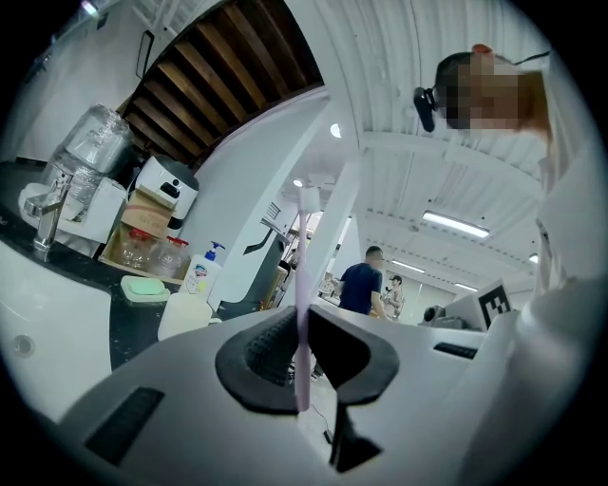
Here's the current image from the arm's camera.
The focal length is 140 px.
(1) Give the depth of pixel 294,115 relative to the camera. A rough figure will do.
Solution: 1.2 m
(2) What distance is pixel 335,117 from the camera at? A rough figure will do.
Solution: 1.2 m
(3) From the camera's point of view, is pixel 425,248 or pixel 361,166 farther away?
Solution: Pixel 425,248
(4) What's the as-the-crow-flies distance from pixel 238,117 to pixel 425,248? A rough figure will do.
Solution: 4.9 m
(5) From this vantage point, how far off is pixel 213,204? A rough figure will do.
Solution: 1.1 m
